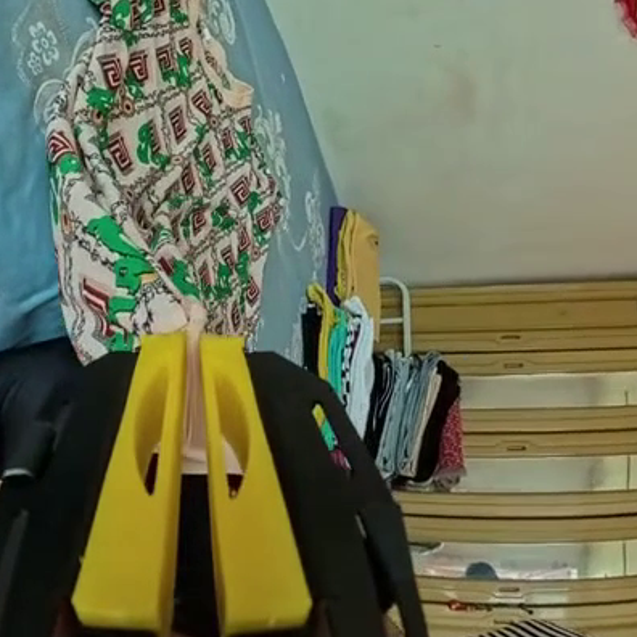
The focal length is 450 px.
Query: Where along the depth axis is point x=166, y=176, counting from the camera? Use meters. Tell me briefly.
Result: It's about 0.51 m away.
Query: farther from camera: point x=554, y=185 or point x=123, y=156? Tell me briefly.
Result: It's point x=554, y=185.
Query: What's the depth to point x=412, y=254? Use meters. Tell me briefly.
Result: The camera is 2.20 m from point x=412, y=254.
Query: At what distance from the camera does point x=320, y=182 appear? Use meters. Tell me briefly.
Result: I'd estimate 1.51 m.
